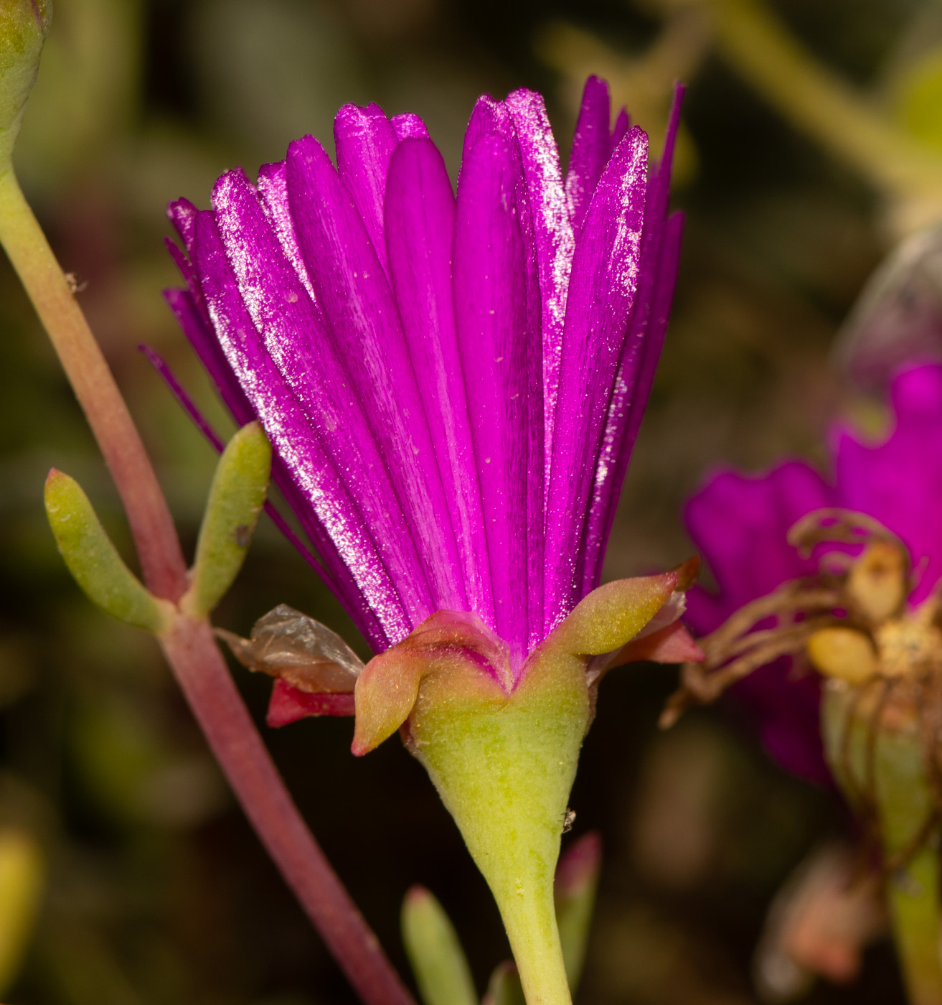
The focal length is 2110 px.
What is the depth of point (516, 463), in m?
0.064
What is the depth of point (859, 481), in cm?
8.2
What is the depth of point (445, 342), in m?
0.063
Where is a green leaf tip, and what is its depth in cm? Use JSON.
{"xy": [229, 519], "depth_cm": 6.7}
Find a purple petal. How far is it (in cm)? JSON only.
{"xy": [497, 368], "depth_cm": 6.3}
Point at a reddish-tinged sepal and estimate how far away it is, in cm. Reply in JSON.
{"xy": [423, 660], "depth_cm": 6.4}
